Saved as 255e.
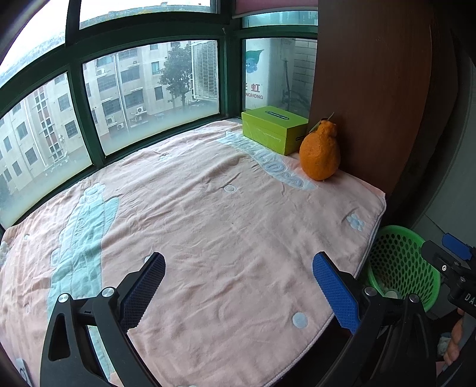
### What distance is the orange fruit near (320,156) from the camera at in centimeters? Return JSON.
{"result_cm": 37.5}

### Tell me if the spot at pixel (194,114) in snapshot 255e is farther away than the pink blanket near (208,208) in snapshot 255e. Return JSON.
{"result": true}

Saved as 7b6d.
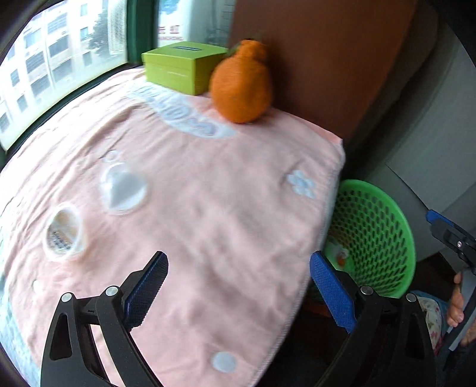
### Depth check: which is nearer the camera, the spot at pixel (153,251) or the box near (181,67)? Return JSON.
{"result": "spot at pixel (153,251)"}

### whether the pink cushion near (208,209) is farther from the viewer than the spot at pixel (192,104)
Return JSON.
{"result": false}

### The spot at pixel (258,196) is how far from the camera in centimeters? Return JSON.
{"result_cm": 21.8}

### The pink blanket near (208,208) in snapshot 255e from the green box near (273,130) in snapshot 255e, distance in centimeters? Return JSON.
{"result_cm": 30.4}

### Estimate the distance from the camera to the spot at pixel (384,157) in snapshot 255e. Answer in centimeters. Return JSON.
{"result_cm": 33.3}

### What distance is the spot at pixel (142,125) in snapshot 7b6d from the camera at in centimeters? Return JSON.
{"result_cm": 26.7}

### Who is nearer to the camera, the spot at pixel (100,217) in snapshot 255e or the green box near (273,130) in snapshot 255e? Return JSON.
{"result": "spot at pixel (100,217) in snapshot 255e"}

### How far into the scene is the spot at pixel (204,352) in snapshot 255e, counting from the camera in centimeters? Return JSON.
{"result_cm": 17.4}

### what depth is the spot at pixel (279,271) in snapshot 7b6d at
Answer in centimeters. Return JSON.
{"result_cm": 17.2}

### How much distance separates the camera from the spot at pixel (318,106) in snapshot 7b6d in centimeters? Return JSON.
{"result_cm": 28.7}

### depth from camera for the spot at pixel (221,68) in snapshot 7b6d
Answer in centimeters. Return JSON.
{"result_cm": 23.3}

